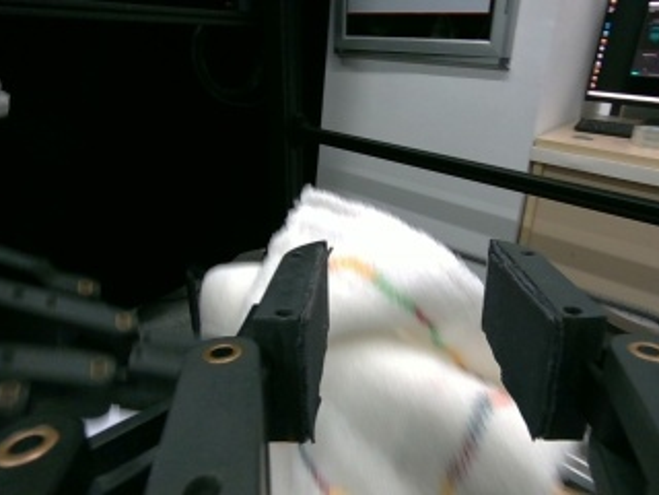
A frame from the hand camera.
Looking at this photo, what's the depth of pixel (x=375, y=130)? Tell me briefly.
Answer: The distance between the lens and pixel (x=375, y=130) is 154.4 cm.
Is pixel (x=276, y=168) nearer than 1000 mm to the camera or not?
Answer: no
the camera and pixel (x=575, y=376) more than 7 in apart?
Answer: no
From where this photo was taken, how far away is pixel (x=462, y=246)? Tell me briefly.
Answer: The range from the camera to pixel (x=462, y=246) is 148.1 cm.
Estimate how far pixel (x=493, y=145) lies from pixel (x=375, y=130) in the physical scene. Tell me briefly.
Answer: The 3D distance between pixel (x=375, y=130) and pixel (x=493, y=145) comes to 42.8 cm.
